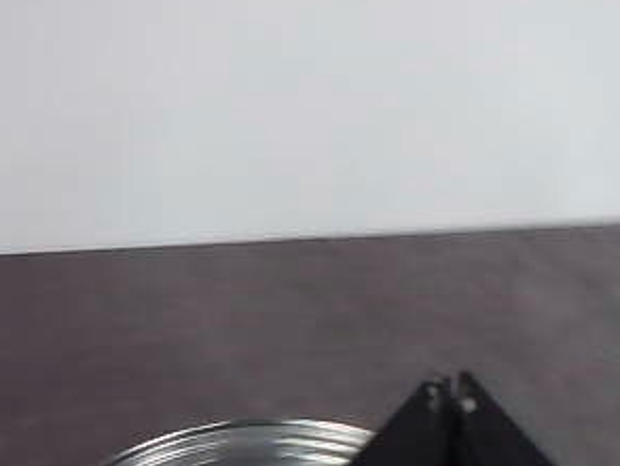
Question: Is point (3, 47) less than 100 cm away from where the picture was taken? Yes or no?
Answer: yes

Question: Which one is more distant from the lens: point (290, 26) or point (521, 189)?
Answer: point (521, 189)

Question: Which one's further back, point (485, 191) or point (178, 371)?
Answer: point (485, 191)

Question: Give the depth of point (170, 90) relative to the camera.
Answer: 82.7 cm

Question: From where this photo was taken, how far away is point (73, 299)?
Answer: 78.5 cm

